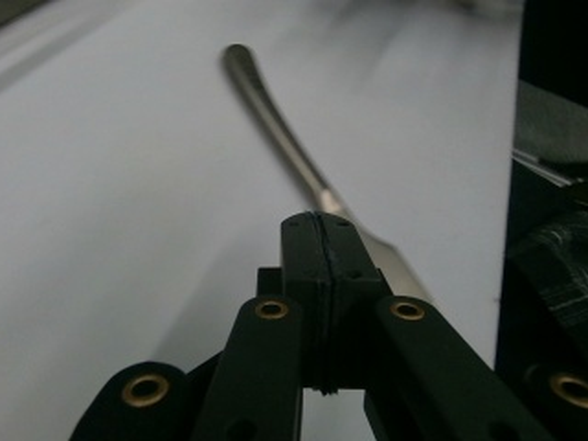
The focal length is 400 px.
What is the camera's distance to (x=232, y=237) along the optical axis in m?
0.15

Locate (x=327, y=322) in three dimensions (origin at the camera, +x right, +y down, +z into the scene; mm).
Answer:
(7, 20, 80)

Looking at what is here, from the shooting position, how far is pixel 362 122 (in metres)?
0.21

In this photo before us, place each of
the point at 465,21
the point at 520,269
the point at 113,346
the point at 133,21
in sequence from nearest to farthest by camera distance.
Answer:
1. the point at 113,346
2. the point at 133,21
3. the point at 520,269
4. the point at 465,21

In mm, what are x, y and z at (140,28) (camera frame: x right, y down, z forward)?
(-84, -105, 215)

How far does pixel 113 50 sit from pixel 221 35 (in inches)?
2.37

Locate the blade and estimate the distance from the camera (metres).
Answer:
(390, 263), 0.160 metres

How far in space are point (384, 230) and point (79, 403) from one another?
12.8cm

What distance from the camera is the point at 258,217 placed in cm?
16.3

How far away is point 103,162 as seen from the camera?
0.16 meters

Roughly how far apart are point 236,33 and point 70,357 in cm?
19.0

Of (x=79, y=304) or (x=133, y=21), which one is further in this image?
(x=133, y=21)

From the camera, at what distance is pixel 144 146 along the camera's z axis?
17.1cm

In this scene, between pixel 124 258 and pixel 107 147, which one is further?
pixel 107 147

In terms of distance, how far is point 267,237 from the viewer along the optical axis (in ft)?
0.52

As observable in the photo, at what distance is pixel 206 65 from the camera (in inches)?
8.22

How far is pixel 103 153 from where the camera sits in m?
0.17

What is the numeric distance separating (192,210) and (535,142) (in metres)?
1.57
